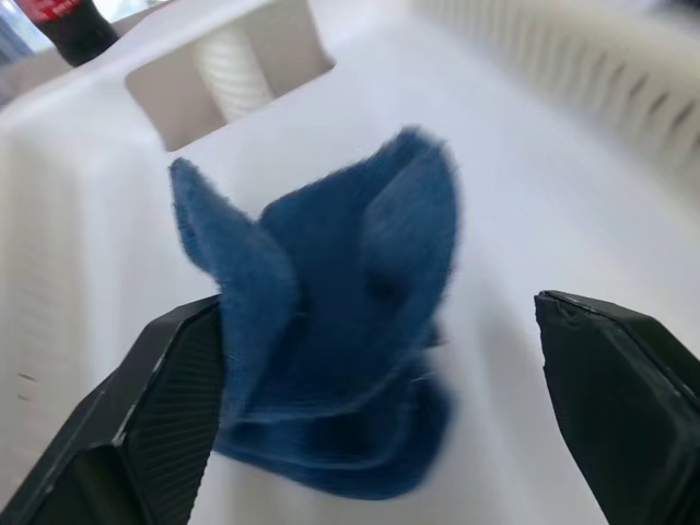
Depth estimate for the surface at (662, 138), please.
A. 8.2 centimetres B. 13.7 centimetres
B.
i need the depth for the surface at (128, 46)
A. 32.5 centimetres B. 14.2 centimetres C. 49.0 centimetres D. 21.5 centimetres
D.
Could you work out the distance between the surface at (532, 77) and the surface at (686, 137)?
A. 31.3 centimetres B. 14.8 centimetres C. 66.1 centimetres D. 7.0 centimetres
D.
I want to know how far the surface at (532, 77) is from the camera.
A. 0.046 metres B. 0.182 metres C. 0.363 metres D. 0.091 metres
B.
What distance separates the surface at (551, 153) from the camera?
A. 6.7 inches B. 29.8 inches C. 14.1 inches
A.
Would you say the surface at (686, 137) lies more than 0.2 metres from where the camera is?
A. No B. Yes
A.
